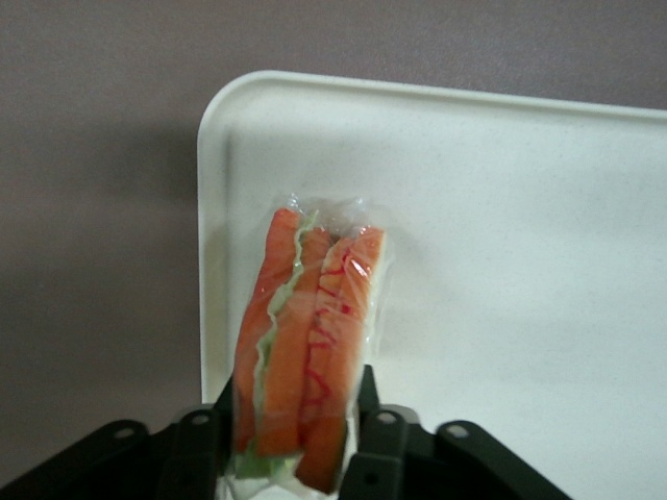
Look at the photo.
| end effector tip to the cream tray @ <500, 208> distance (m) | 0.12 |
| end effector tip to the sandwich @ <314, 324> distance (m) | 0.04 |
